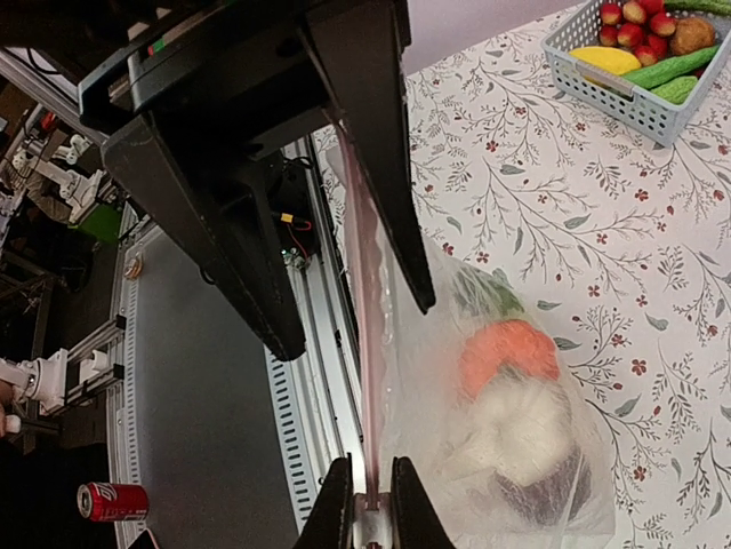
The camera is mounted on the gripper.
Could you check which is nearer to the camera, point (167, 183) or point (653, 175)?
a. point (653, 175)
b. point (167, 183)
b

Which one is closer to the lens, point (202, 357) or point (379, 130), in this image?
a. point (202, 357)
b. point (379, 130)
b

Tell me how far into the scene point (540, 117) sits, measured from the camera.
a. 47.1 centimeters
b. 68.1 centimeters
a

What is the depth value of point (114, 514)?
a. 22.1 centimeters
b. 44.0 centimeters
c. 11.1 centimeters
b

Range to point (540, 80)?
a. 49.5 centimeters
b. 84.6 centimeters
c. 144.5 centimeters
a

